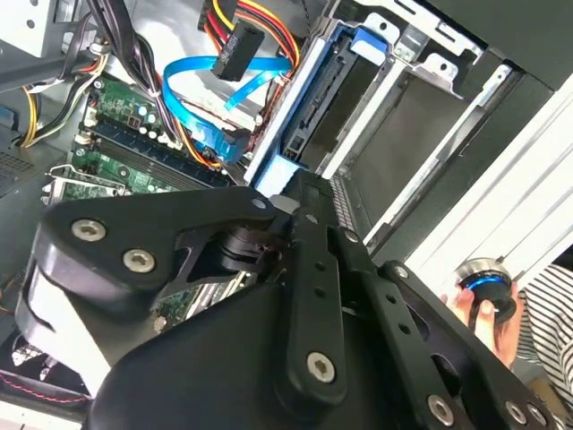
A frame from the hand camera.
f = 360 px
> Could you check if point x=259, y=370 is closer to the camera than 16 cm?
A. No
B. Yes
B
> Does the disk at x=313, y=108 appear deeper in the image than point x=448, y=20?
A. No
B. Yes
B
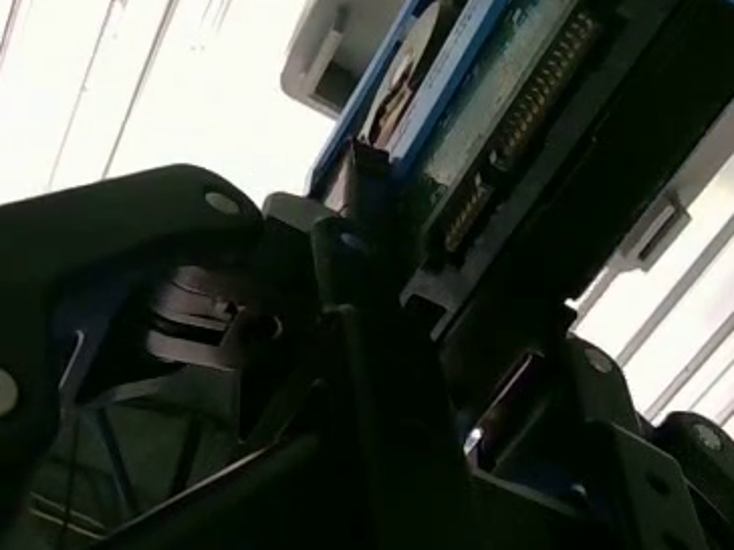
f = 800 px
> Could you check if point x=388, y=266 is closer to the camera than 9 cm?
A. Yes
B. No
B
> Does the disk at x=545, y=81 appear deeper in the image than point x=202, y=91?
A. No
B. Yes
A
